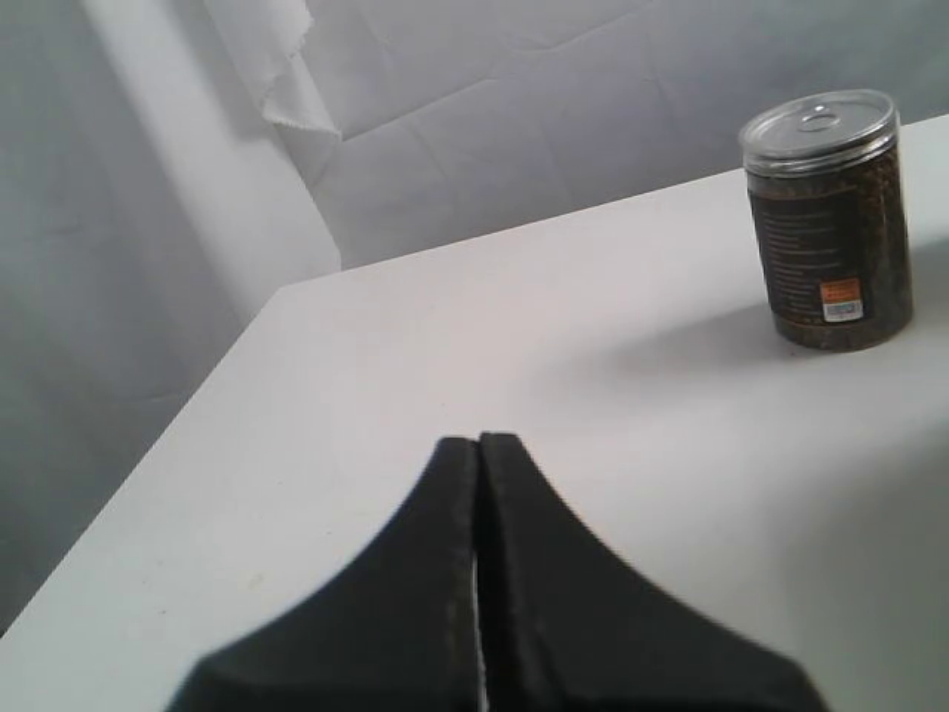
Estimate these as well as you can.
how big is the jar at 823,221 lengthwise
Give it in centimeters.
About 13.4 cm
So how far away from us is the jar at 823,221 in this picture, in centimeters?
About 35.1 cm
